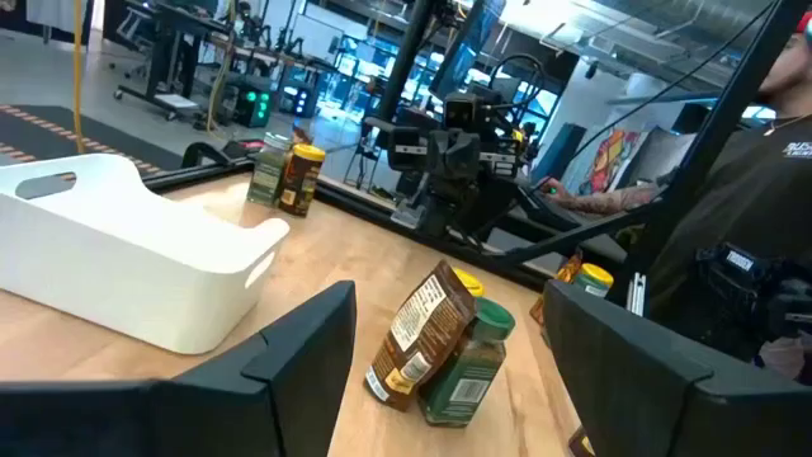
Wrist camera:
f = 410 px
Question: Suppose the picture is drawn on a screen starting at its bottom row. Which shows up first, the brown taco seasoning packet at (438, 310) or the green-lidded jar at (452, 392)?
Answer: the green-lidded jar

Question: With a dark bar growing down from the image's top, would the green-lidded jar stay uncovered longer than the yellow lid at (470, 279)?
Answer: yes

